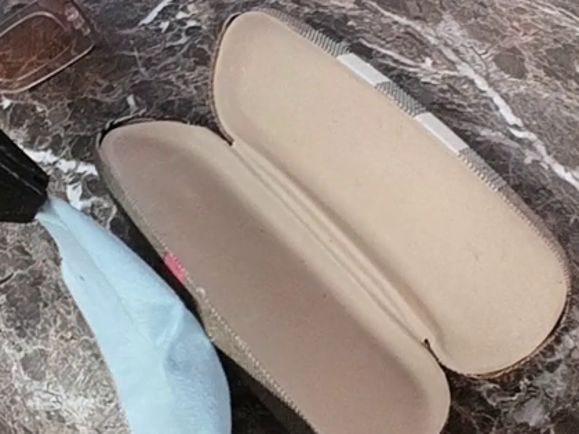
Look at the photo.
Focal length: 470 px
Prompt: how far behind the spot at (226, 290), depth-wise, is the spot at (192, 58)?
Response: 3.2 in

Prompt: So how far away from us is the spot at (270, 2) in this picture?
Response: 8.9 in

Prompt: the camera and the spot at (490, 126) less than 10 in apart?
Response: Yep

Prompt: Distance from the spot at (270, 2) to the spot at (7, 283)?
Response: 7.7 in

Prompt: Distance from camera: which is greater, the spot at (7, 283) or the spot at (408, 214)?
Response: The spot at (7, 283)

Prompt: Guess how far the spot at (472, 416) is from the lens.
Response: 6.0 in

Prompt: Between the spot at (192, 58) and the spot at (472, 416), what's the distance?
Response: 7.9 in

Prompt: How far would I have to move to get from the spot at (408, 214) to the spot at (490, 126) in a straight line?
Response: 2.7 in

